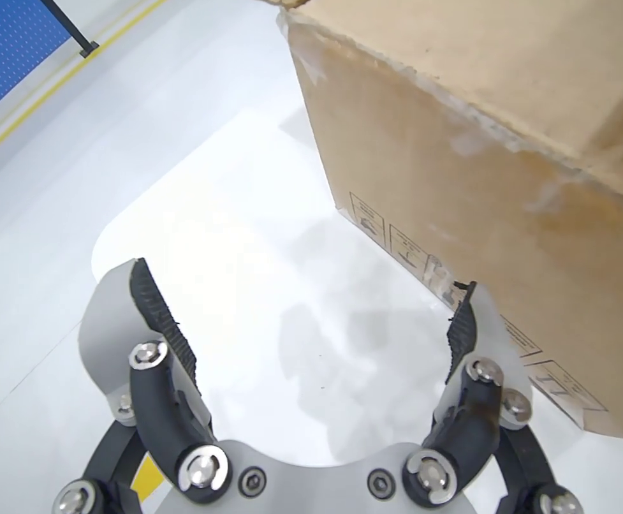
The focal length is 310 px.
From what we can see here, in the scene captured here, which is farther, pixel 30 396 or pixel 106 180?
pixel 106 180

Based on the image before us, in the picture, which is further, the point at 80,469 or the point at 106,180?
the point at 106,180

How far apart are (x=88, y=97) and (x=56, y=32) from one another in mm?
578

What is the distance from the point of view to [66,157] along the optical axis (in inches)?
61.55

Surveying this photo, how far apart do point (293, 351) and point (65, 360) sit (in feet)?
4.158

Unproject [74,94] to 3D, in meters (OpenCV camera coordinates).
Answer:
(-1.440, -0.987, 1.797)

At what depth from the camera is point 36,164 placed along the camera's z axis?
1.614 metres

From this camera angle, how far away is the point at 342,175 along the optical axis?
205mm

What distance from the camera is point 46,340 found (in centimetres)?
113.2

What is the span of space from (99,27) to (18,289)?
71.01 inches

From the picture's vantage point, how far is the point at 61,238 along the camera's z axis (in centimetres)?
133.4

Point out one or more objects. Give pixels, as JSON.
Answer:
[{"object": "box", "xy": [521, 150]}]

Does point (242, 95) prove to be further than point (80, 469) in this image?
Yes

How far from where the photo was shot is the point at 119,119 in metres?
1.569

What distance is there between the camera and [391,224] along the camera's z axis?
196 millimetres

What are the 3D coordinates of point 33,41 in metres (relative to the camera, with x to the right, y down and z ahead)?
(-1.721, -1.337, 1.765)

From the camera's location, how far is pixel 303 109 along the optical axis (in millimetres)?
340

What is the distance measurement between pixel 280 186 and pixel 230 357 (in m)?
0.165
